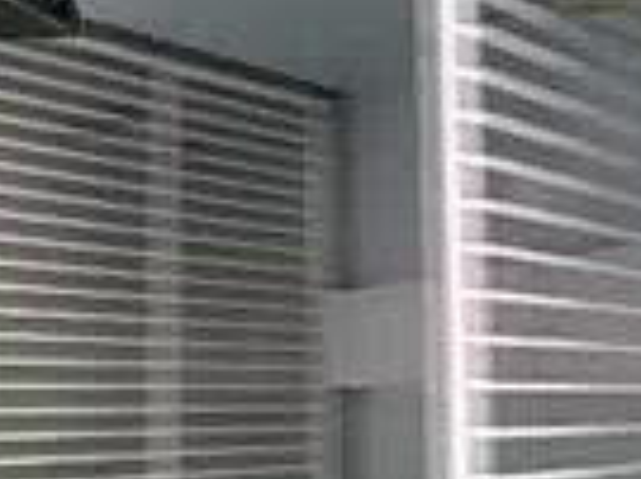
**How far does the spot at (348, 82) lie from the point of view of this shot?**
95.8 cm.

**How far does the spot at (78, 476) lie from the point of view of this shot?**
77.5 cm.

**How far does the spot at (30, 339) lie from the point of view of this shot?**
77.0 cm.

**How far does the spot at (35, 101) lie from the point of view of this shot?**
79.8 cm.

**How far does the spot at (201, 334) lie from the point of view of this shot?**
86.0 cm.

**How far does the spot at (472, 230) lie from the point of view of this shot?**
36.6 cm.

